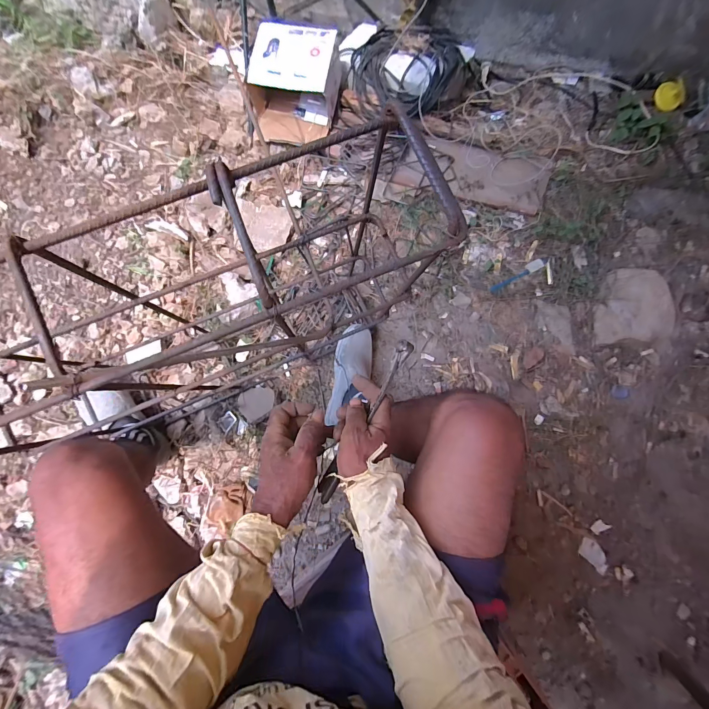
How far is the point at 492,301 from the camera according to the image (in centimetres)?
85.8

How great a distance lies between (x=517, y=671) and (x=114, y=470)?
583mm

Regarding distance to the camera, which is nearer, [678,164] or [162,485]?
[162,485]

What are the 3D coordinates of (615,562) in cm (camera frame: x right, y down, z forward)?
(54.9, 43.7, 70.3)

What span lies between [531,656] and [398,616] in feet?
1.943

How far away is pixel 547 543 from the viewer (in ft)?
2.319

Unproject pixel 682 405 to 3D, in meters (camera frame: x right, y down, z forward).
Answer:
(0.732, 0.113, 0.746)

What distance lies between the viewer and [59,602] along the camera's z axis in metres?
0.332

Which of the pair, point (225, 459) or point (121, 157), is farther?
point (121, 157)

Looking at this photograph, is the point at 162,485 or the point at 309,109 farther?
the point at 309,109

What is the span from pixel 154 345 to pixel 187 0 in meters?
1.173

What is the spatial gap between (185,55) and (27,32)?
0.535 m

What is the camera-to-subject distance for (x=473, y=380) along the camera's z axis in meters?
0.809

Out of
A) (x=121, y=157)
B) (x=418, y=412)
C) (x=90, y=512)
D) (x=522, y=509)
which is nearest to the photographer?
(x=90, y=512)

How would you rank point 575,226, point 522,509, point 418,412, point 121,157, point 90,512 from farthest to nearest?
point 121,157, point 575,226, point 522,509, point 418,412, point 90,512

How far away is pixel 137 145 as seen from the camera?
39.58 inches

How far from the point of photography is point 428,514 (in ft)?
1.243

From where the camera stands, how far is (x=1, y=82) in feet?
3.143

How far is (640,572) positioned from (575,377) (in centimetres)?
41.4

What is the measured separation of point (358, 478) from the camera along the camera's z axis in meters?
0.366

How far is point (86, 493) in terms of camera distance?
0.362 metres

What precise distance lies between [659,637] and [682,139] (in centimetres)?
121.7

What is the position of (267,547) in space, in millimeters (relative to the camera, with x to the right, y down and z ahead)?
(-89, 196, 340)
